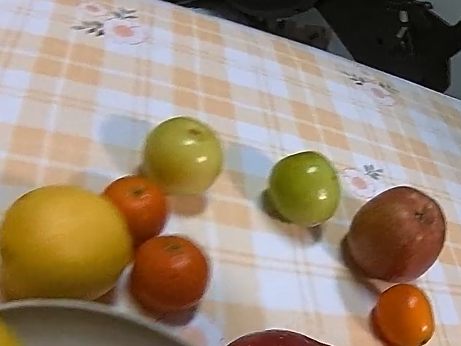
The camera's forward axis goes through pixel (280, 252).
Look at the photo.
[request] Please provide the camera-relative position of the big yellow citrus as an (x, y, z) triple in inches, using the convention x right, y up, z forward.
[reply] (-3.3, 0.1, 8.3)
